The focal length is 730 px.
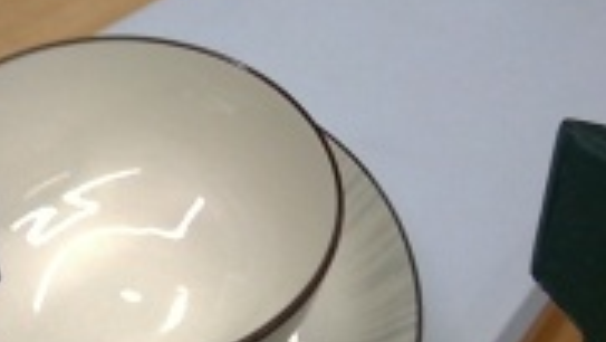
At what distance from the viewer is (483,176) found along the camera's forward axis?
12.04 inches

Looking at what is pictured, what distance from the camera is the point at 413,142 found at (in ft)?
1.031

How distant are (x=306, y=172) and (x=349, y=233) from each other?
5.1cm

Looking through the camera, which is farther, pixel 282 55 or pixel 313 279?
pixel 282 55

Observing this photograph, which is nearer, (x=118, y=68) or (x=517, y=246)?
(x=118, y=68)

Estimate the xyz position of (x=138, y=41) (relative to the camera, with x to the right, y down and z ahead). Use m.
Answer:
(-0.051, -0.040, 0.221)

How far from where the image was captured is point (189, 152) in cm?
22.6

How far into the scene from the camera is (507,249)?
0.918 ft

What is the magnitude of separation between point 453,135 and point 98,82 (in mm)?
162

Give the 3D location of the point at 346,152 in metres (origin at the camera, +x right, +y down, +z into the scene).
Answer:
(0.014, -0.006, 0.257)

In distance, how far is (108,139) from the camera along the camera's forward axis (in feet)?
0.738

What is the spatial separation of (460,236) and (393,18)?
0.461 ft

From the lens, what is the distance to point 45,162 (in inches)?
8.44

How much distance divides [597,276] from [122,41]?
0.162 metres

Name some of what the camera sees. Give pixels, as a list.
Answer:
- bowl (159, 209)

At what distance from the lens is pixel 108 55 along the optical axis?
0.220 metres

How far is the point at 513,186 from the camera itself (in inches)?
11.97

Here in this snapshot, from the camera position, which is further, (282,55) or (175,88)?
(282,55)
